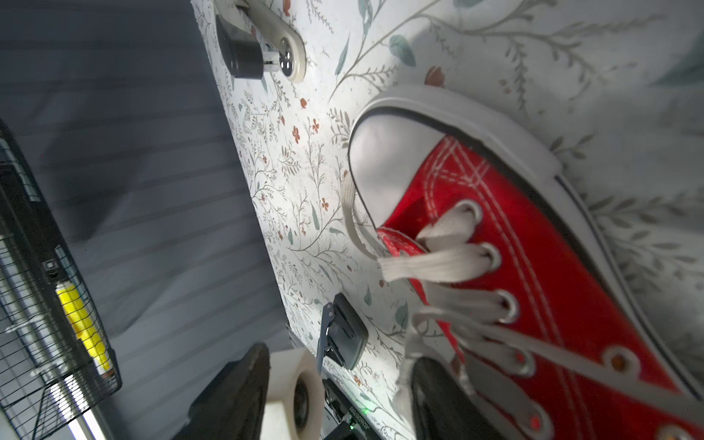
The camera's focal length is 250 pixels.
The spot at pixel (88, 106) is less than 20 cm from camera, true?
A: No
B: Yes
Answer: A
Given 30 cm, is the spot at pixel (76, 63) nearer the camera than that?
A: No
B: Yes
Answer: A
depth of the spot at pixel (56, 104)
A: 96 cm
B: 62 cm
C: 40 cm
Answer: C
